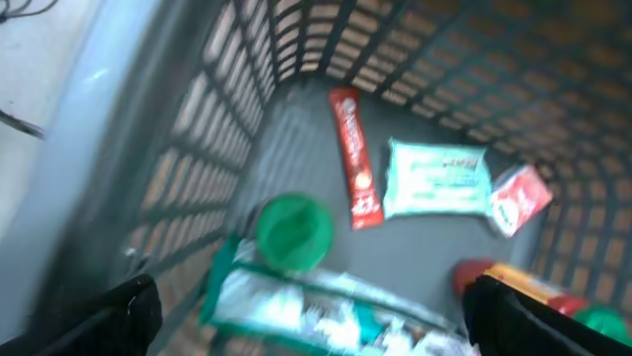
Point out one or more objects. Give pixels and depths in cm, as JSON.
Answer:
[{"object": "basket", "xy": [246, 88], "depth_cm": 23.2}, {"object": "pale green packet", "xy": [435, 179], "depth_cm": 35.6}]

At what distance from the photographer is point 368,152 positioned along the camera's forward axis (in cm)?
36.6

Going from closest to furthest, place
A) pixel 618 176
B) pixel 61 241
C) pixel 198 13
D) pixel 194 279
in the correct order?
pixel 61 241 < pixel 198 13 < pixel 194 279 < pixel 618 176

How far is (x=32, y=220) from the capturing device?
3.83 inches

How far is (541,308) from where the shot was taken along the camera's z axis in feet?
0.234

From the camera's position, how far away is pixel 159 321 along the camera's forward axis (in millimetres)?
98

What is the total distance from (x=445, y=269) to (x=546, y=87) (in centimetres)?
22.1

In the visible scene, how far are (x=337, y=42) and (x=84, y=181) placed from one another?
0.233 meters

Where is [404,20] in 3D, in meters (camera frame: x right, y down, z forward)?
(0.063, -0.113, 0.231)

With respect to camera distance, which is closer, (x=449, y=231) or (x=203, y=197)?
(x=203, y=197)

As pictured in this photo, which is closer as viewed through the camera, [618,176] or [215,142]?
[215,142]

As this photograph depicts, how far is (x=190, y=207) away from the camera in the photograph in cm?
20.7

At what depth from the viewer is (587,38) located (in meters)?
0.196

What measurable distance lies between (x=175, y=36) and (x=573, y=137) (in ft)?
1.163

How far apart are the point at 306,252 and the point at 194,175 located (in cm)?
12.1

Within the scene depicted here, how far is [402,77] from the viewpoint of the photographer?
0.306 meters

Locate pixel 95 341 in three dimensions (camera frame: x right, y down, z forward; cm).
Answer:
(-4.8, 3.5, 6.9)

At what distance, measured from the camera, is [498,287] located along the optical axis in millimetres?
84
